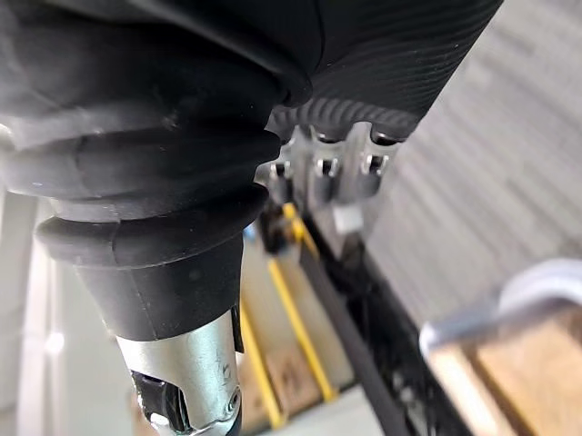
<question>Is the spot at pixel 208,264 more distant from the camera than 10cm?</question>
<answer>No.</answer>
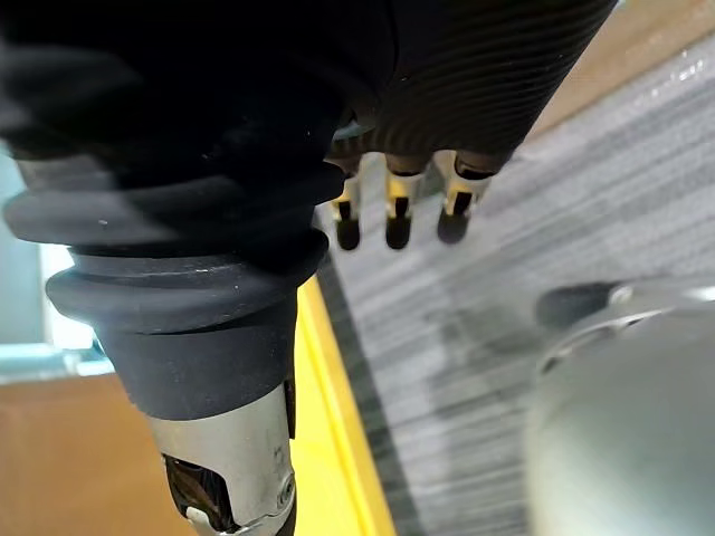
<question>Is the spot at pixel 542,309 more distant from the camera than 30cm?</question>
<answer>Yes.</answer>
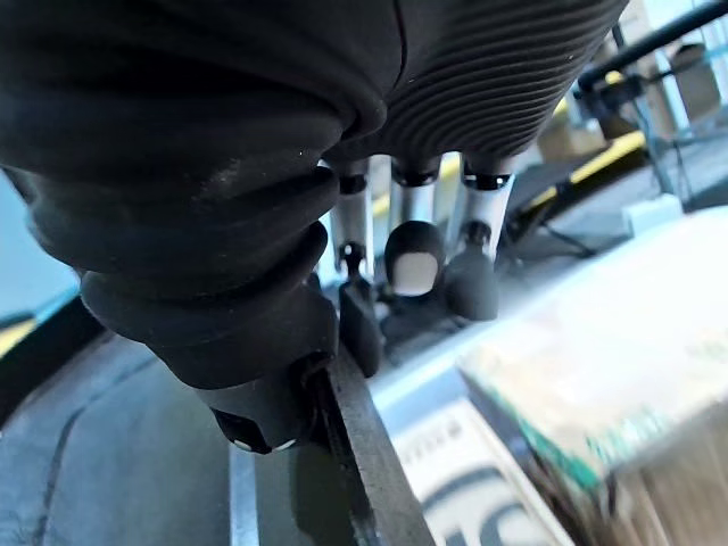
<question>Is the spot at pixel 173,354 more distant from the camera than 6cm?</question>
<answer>Yes.</answer>
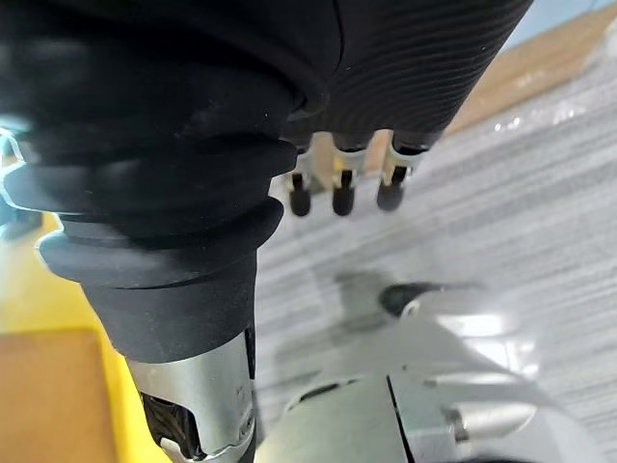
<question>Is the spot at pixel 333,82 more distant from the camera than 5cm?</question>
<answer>Yes.</answer>
